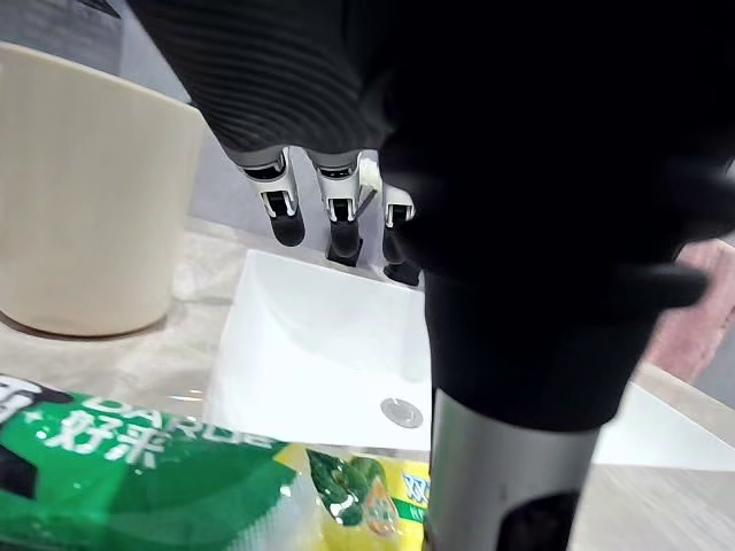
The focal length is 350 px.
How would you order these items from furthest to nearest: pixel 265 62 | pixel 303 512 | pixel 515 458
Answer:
pixel 303 512
pixel 265 62
pixel 515 458

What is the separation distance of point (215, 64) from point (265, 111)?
0.015 m

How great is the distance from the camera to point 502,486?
0.047 metres

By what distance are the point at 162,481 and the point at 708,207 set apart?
120 mm

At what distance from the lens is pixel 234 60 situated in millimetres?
68

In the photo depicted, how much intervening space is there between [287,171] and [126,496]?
0.109 meters

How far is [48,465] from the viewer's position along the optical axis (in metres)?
0.079

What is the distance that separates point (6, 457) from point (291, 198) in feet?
0.387

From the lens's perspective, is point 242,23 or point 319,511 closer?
point 242,23

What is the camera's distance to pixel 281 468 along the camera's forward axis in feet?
0.323

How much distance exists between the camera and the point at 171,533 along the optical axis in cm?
7.8

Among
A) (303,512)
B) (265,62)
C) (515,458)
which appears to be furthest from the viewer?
(303,512)

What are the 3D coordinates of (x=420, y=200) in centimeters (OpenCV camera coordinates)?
(0.7, -1.3, 5.2)

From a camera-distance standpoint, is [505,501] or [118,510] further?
[118,510]

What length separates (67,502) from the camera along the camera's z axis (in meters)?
0.071

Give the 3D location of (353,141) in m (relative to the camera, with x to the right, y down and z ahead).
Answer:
(-0.006, -0.037, 0.088)

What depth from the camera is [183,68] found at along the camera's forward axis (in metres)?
0.072

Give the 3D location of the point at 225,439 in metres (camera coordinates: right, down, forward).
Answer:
(-0.044, 0.044, 0.101)

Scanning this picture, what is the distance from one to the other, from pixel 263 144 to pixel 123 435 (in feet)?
0.291

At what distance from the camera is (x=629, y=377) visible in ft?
0.144

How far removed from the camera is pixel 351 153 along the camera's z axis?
109 millimetres

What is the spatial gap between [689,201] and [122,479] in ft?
0.403
